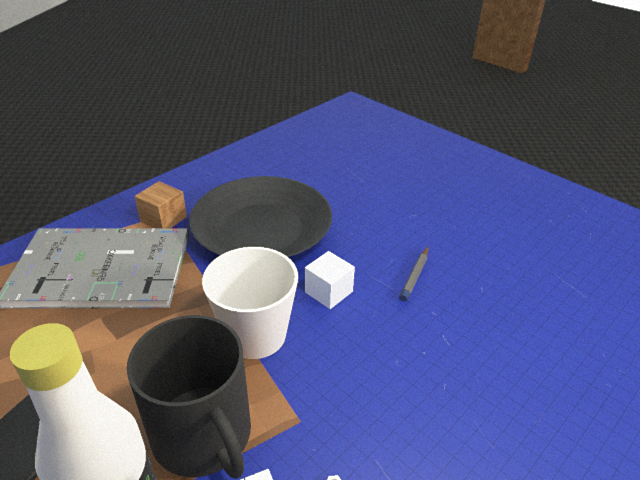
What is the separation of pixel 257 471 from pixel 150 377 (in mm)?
121

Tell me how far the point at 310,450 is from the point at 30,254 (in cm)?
41.6

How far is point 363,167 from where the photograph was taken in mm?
853

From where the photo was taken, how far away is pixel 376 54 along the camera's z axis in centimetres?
330.6

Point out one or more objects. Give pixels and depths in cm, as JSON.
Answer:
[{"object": "plate", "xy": [261, 216], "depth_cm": 74.5}, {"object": "cube", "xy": [161, 206], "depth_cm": 69.6}]

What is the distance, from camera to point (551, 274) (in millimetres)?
671

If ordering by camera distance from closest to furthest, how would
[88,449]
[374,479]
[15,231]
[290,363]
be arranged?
[88,449]
[374,479]
[290,363]
[15,231]

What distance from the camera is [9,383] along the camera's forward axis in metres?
0.535

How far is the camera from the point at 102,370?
549 millimetres

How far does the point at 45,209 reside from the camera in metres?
2.048

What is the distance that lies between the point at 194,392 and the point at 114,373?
0.285 feet

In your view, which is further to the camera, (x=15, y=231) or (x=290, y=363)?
(x=15, y=231)

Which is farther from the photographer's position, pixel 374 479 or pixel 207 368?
pixel 207 368

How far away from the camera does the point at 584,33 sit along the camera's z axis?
3660 millimetres

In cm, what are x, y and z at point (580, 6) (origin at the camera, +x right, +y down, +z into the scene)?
(193.9, -173.8, 412.5)

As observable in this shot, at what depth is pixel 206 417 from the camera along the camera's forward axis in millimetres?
419

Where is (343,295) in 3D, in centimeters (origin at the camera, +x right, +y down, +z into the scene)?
(2.7, 6.3, 62.8)

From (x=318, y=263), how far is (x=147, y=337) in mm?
223
